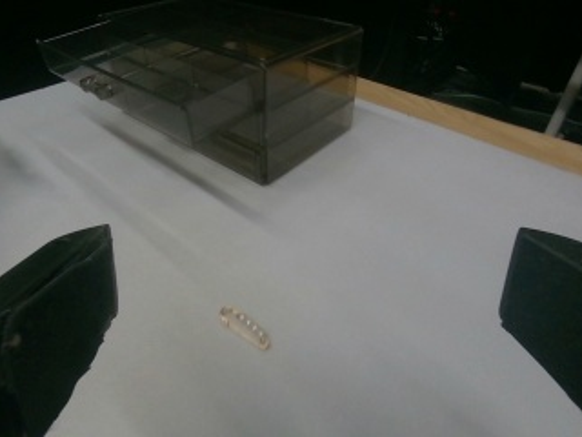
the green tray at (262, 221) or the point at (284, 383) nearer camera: not in the image
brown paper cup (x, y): no brown paper cup in view
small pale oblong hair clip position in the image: (246, 328)
